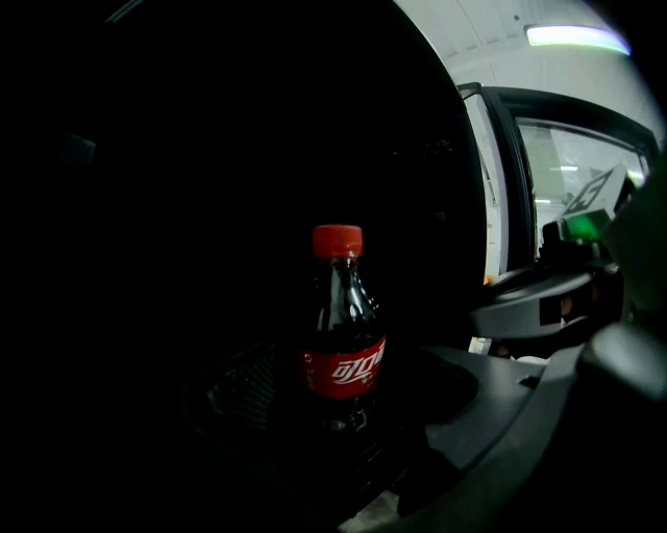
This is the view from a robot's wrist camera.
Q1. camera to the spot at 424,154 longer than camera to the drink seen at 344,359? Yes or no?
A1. Yes.

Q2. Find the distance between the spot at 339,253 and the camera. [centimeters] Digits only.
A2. 7.2

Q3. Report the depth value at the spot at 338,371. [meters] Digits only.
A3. 0.064

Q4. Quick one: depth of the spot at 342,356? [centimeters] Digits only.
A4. 6.3

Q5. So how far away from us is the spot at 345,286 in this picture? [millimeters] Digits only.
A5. 71

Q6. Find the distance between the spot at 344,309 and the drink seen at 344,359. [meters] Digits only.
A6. 0.022

